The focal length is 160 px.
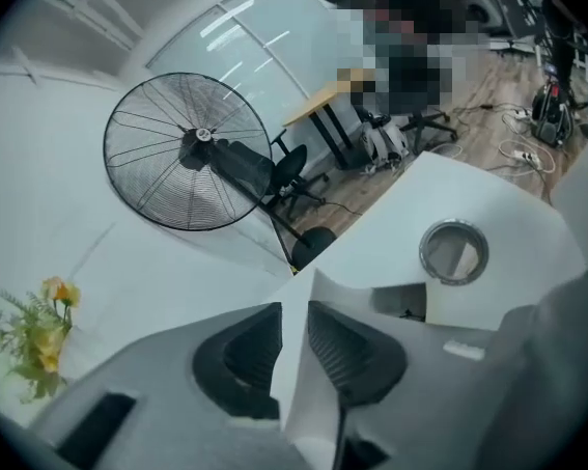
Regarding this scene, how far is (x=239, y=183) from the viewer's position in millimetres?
777

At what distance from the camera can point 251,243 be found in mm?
962

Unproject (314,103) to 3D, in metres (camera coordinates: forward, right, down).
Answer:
(0.994, 0.170, -1.025)

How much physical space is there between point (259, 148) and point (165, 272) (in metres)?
0.745

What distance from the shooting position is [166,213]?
47.0 cm

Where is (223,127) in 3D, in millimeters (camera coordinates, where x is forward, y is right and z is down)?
(651, -355, -547)

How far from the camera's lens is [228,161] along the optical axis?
2.318 ft

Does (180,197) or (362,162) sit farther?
(362,162)

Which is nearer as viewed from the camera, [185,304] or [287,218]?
[185,304]

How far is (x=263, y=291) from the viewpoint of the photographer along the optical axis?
707 millimetres

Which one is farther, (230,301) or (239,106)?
(239,106)

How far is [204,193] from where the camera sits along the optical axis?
62.4cm

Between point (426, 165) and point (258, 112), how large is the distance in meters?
1.924

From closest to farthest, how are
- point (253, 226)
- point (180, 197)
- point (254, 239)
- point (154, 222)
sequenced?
1. point (154, 222)
2. point (180, 197)
3. point (254, 239)
4. point (253, 226)

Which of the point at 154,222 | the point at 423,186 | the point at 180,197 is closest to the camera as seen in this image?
the point at 423,186

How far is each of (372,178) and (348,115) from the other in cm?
110.9

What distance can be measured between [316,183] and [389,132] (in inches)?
36.08

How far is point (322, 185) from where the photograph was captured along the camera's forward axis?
1647 millimetres

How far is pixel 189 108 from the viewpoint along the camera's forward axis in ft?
1.687

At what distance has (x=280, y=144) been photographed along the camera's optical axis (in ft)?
4.912

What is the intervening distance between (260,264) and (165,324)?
2.003ft

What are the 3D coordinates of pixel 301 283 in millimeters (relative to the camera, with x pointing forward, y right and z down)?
(222, 11, 71)

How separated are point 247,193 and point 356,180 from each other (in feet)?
3.476
